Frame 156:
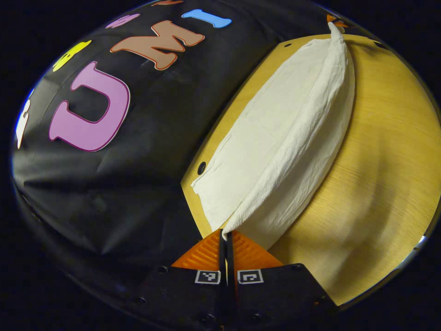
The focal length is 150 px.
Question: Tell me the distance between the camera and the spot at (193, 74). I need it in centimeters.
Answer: ~48.7 cm

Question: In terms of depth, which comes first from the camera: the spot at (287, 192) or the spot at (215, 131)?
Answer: The spot at (287, 192)

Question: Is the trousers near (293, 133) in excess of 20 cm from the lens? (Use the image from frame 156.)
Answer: No

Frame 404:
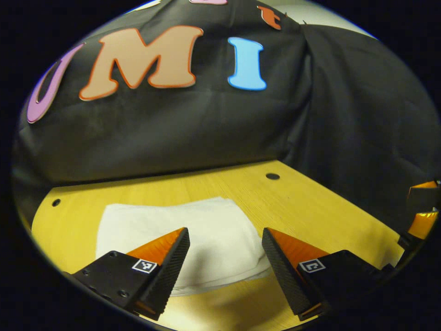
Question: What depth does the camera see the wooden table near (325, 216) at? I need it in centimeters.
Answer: ~28.8 cm

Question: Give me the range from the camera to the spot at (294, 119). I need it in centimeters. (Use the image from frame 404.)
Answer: ~57.1 cm

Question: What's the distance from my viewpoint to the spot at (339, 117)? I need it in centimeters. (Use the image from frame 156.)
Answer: ~12.9 cm

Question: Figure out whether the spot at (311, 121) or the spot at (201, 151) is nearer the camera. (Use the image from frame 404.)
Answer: The spot at (201, 151)

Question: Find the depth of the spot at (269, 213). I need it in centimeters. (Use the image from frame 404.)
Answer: ~32.0 cm

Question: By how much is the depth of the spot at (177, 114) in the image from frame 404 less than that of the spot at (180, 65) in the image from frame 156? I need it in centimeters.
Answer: 6.3 cm

